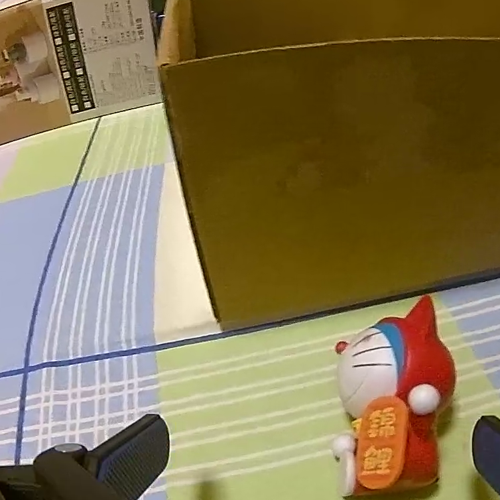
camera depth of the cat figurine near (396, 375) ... 17 centimeters.
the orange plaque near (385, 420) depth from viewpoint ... 16 centimeters.
